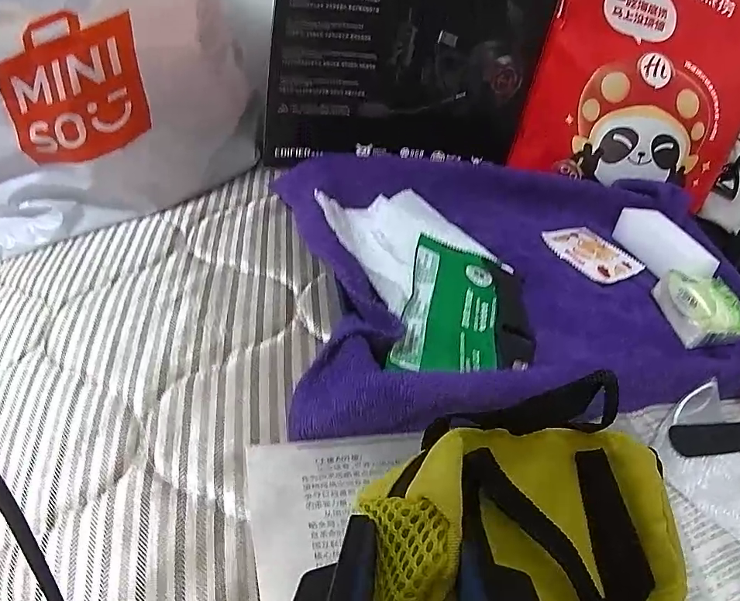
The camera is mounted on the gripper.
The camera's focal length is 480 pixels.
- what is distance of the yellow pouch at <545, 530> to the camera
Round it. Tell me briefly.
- It's roughly 0.11 m from the lens.
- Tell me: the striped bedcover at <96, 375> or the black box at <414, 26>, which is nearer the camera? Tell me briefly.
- The striped bedcover is closest.
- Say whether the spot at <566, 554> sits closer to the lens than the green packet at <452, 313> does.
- Yes.
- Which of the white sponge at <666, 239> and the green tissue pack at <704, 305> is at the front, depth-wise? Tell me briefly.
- The green tissue pack is closer to the camera.
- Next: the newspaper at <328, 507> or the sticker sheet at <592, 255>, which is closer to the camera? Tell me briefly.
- The newspaper, I think.
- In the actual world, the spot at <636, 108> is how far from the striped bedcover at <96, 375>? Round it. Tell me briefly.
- Straight line: 0.44 m.
